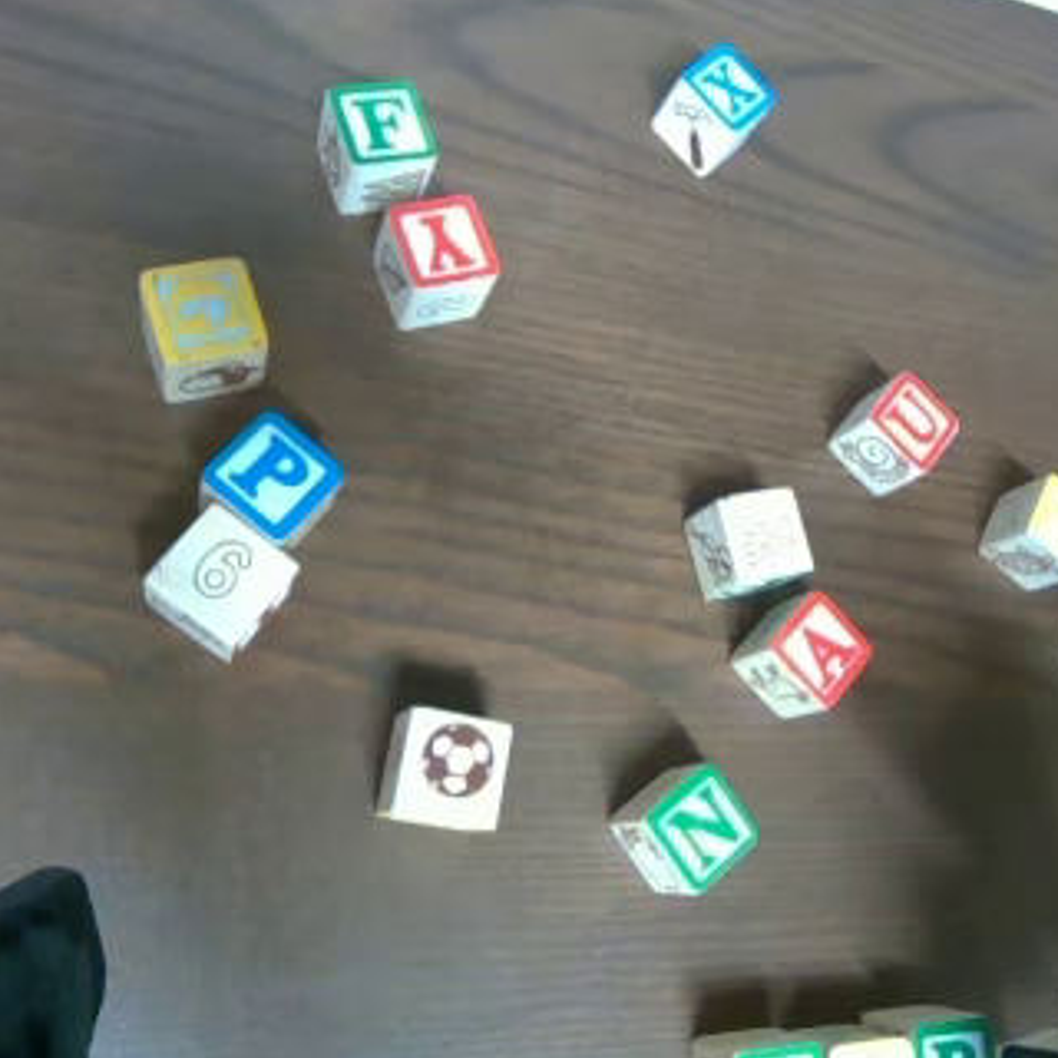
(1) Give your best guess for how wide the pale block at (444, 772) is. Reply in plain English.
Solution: Around 0.034 m across.
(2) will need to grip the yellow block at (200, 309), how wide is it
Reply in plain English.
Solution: Approximately 0.030 m.
